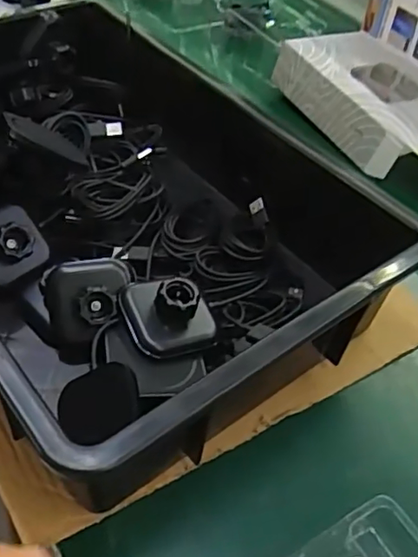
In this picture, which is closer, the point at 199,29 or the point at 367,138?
the point at 367,138

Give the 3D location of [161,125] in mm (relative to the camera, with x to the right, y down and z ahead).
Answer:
(-44, -140, 542)

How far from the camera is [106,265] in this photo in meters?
0.392

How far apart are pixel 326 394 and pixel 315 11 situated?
0.540 meters

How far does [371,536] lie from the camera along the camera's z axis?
1.005 feet

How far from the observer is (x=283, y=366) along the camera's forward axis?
399 millimetres

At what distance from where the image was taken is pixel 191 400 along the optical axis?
0.273 metres

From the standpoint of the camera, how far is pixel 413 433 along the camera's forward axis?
0.384 meters

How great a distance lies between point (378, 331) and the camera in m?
0.424

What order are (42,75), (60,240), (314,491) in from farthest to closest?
(42,75) > (60,240) > (314,491)

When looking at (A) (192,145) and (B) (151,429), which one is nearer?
(B) (151,429)

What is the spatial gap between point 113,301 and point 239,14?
0.505 metres

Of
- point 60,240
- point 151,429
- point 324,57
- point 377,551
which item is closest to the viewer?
point 151,429

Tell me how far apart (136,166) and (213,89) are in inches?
3.60

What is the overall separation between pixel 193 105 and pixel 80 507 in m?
0.344

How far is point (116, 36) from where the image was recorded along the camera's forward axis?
1.797 feet

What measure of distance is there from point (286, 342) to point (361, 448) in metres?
0.119

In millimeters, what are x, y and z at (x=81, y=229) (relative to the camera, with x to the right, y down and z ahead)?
(-98, -37, 450)

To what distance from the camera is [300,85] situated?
0.637 meters

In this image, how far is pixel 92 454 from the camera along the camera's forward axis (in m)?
0.250

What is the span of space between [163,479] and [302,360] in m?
0.127

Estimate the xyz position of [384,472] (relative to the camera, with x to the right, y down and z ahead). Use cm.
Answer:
(11.1, 12.3, 36.5)
